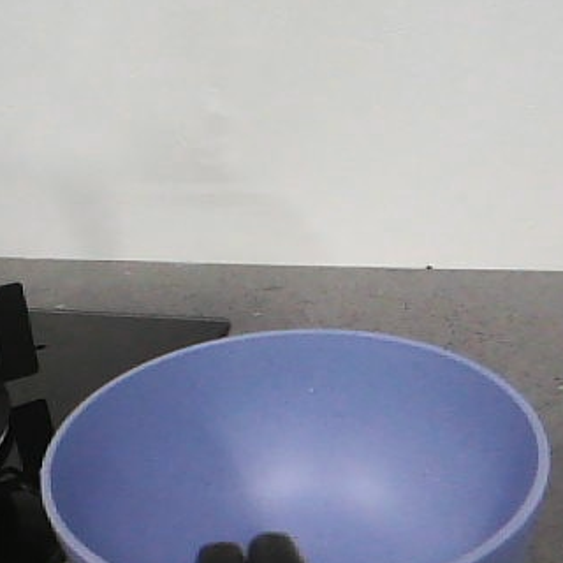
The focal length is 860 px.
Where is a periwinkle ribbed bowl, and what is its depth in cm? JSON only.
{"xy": [380, 449], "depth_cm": 32.1}
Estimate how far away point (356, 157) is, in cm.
55.0
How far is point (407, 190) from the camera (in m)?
0.55
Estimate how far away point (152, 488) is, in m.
0.31
